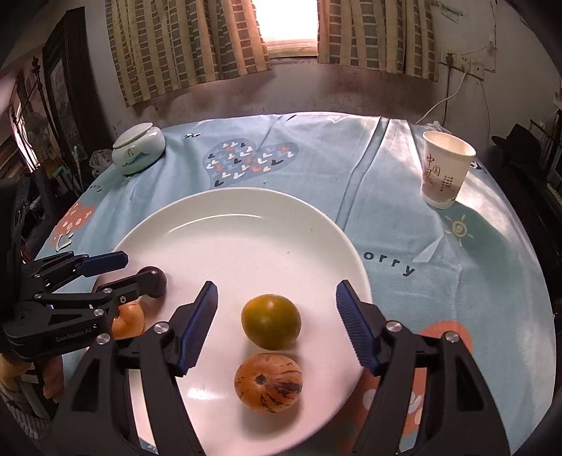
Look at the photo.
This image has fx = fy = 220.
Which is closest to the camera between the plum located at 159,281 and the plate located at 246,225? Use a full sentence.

Comparing the plum located at 159,281 with the plate located at 246,225, the nearer to the camera is the plum.

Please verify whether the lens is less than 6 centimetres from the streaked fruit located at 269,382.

Nope.

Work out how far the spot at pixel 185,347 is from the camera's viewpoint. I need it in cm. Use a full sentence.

The depth at the spot at pixel 185,347 is 6.7 centimetres.

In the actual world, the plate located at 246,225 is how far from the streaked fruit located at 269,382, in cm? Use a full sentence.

The estimated distance from the streaked fruit located at 269,382 to the plate located at 246,225 is 15.8 centimetres.

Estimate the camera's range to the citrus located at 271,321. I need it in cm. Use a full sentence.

In this image, the depth of the citrus located at 271,321 is roughly 12.5 centimetres.

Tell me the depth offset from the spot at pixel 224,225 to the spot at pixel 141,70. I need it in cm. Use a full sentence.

Along the optical axis, the spot at pixel 141,70 is offset behind the spot at pixel 224,225 by 46.1 centimetres.

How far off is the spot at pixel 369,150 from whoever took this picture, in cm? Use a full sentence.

The range from the camera to the spot at pixel 369,150 is 32.5 centimetres.

